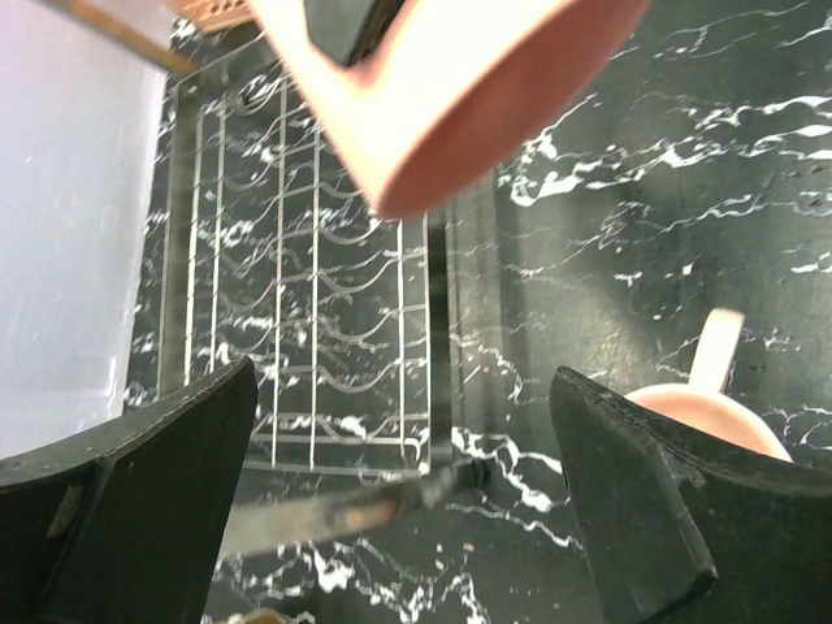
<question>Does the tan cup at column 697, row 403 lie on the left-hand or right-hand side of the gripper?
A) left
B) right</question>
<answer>B</answer>
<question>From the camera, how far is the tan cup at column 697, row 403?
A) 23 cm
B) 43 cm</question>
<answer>A</answer>
